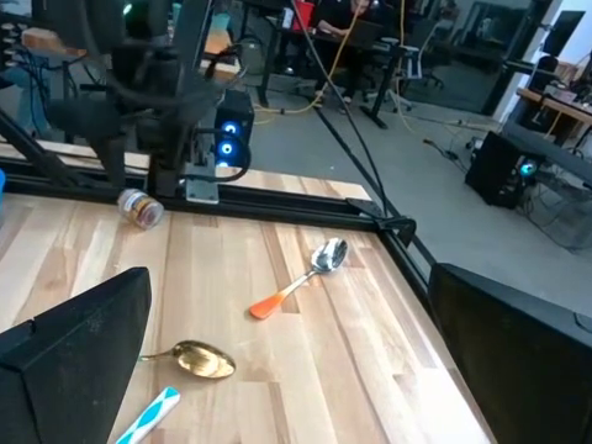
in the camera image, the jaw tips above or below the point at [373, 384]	above
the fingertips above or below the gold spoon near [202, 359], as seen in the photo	above
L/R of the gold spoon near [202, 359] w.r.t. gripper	left
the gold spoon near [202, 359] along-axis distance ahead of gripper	224 mm
